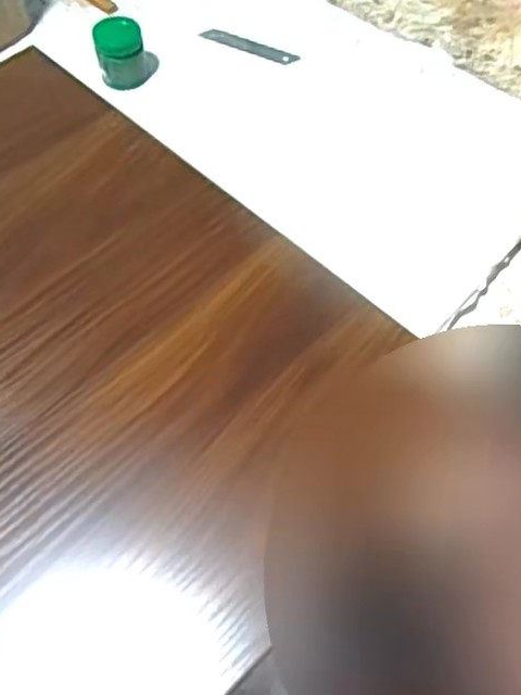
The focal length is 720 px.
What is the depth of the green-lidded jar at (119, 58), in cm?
60.7
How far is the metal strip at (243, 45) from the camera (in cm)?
65.2
